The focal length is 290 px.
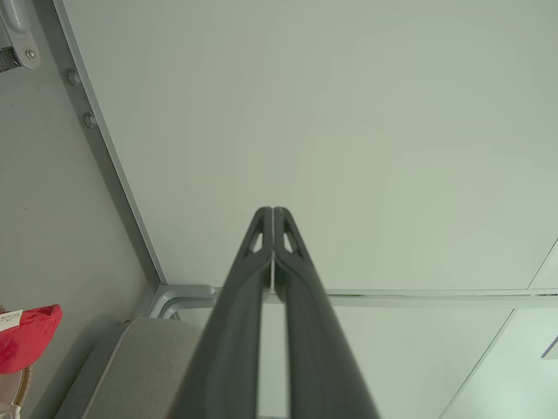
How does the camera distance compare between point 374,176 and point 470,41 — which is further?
point 374,176

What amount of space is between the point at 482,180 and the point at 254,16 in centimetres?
61.6

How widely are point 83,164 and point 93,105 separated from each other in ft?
0.50

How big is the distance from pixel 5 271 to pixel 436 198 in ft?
3.03

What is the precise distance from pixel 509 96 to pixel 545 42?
0.10m

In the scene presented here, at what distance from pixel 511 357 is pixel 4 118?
5.644 ft

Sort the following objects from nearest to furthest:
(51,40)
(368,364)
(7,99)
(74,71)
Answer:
(7,99)
(51,40)
(74,71)
(368,364)

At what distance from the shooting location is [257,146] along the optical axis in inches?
25.49

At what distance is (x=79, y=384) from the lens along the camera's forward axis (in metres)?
0.57

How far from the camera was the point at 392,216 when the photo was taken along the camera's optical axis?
0.75 metres

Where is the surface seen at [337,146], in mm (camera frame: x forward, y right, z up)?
(639, 134, 144)

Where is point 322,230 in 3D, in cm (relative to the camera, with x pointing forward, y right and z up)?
(78.6, 12.1, -5.5)

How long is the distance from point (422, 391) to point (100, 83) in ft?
5.47

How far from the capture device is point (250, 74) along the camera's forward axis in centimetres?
55.6

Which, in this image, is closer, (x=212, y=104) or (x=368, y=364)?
(x=212, y=104)

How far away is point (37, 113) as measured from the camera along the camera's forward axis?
0.53 meters

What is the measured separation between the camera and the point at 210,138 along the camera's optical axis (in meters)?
0.64

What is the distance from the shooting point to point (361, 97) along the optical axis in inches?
22.49

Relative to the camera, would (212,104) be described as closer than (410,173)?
Yes

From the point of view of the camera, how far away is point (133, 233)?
0.88 meters

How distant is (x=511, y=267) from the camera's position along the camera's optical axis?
2.744 ft

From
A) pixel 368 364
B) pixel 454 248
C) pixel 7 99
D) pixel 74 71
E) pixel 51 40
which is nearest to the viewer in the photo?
pixel 7 99

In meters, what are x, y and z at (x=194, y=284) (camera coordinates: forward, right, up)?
(0.941, -0.282, -0.252)
